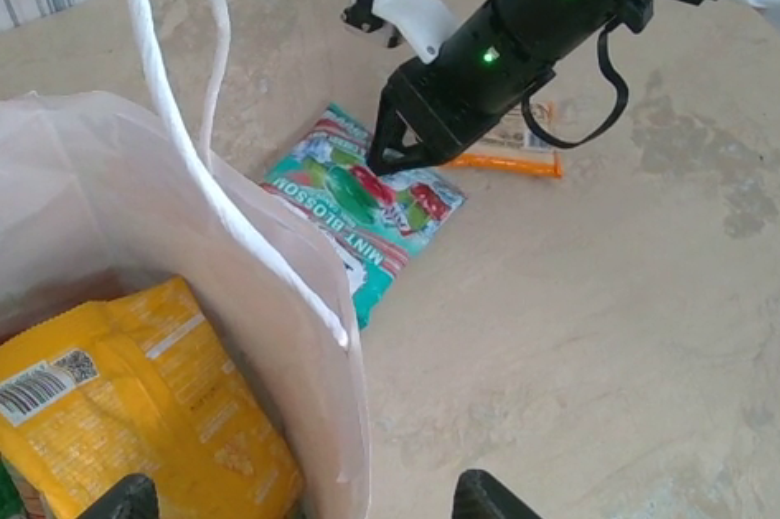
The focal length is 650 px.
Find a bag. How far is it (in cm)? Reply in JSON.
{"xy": [18, 211], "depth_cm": 25.2}
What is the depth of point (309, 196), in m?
0.464
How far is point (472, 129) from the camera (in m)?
0.401
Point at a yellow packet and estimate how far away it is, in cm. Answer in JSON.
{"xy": [117, 388], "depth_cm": 25.7}
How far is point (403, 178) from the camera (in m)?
0.487
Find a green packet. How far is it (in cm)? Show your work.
Position in the image: (378, 219)
Opposite edges: (283, 158), (410, 259)
Apparent size = √((410 − 283)² + (259 − 158)²) = 162 px
Physical size ≈ 12.0 cm
Depth = focal length × physical size / apparent size = 650 × 12.0 / 162 = 48.1 cm
